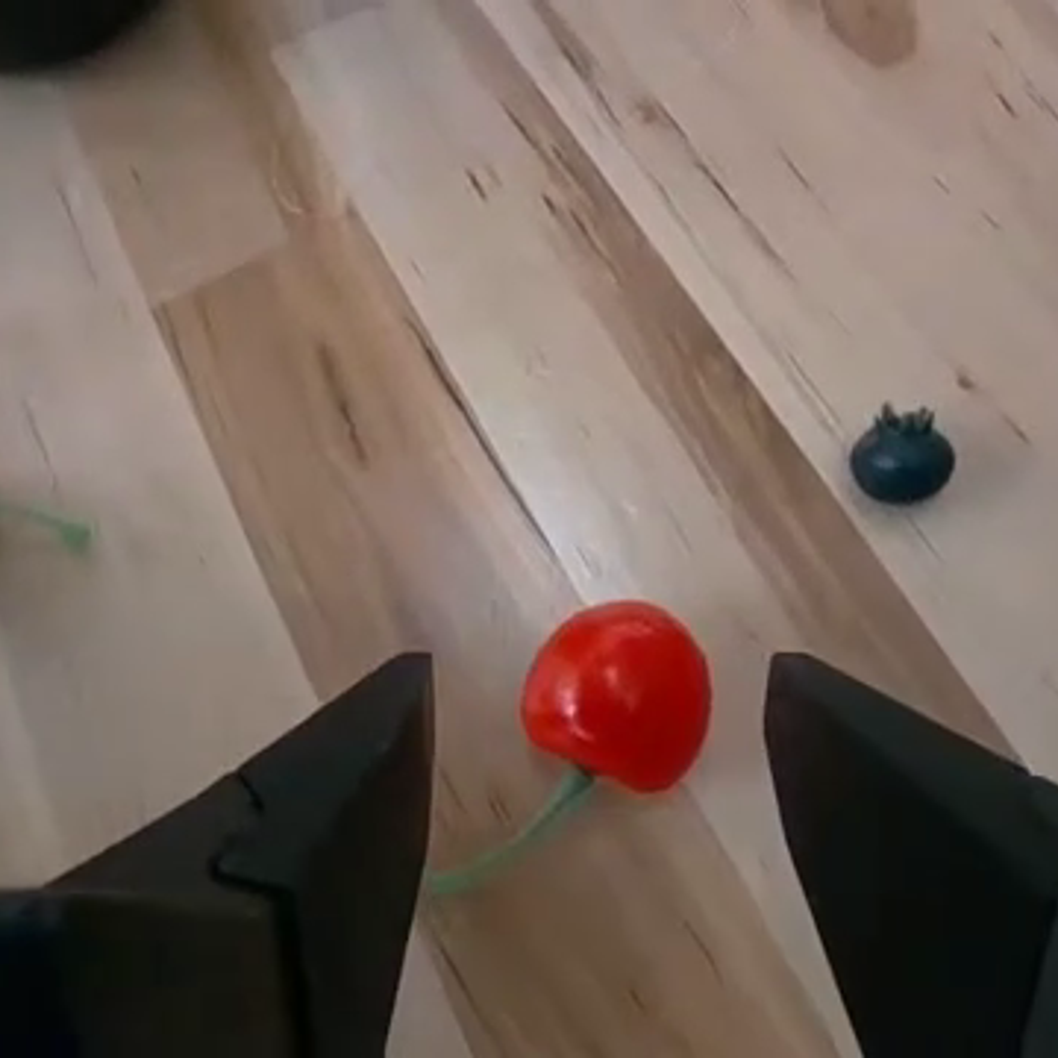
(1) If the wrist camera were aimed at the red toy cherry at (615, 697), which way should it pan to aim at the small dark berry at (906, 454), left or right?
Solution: right
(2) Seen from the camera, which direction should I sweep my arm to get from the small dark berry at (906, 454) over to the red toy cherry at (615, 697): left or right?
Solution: left
